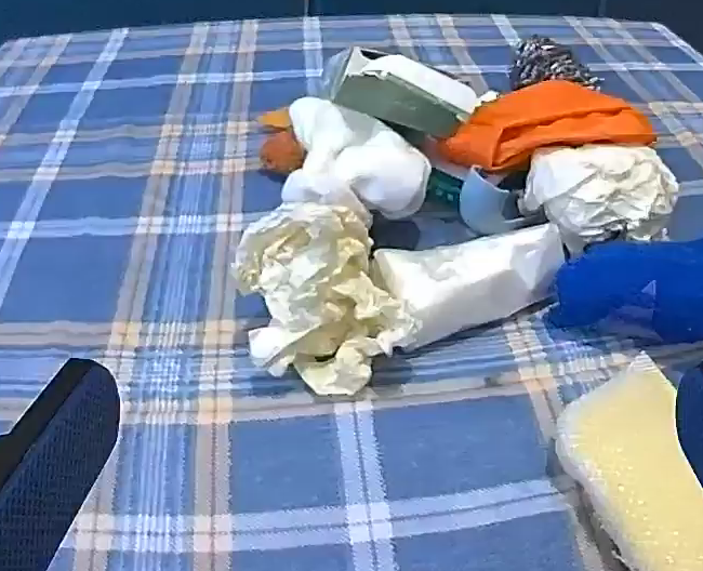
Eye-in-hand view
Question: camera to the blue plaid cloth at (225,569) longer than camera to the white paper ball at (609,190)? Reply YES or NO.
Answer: NO.

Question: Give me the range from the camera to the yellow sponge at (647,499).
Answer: Around 174 mm.

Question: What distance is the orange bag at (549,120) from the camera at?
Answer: Around 274 mm.

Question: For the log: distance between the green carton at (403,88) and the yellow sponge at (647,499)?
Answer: Around 181 mm.

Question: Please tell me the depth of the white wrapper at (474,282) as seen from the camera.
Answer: Around 242 mm.

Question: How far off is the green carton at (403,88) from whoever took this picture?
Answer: Around 263 mm.

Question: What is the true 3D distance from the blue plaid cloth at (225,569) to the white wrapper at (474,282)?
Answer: Around 132 mm.

